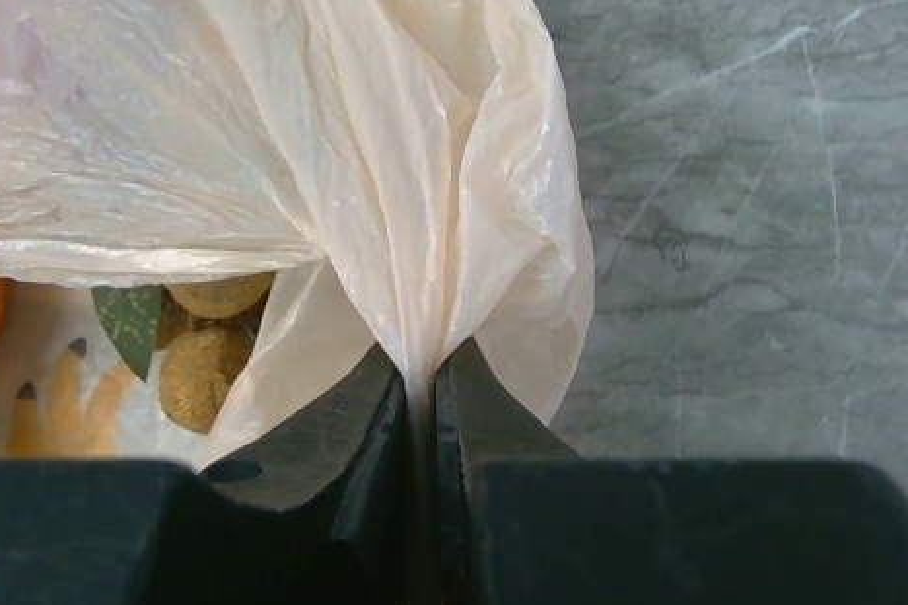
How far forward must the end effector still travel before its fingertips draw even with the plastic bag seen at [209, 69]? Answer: Roughly 47 millimeters.
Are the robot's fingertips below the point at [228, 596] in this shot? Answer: No.
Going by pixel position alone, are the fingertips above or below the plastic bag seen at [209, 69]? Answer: Below.
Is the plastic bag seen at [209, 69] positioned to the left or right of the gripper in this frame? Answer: Left.
